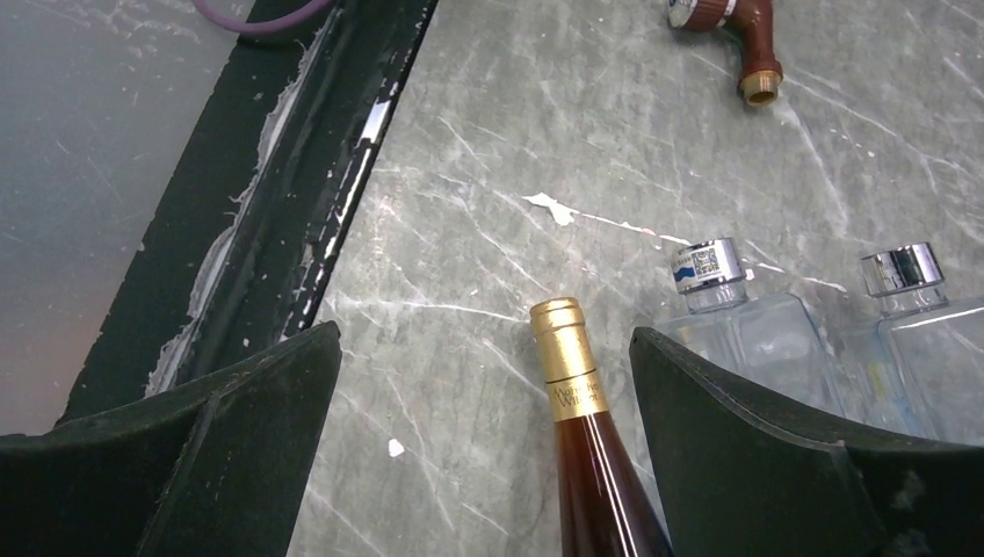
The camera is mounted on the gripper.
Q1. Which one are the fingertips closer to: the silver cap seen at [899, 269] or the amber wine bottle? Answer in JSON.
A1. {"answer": "amber wine bottle"}

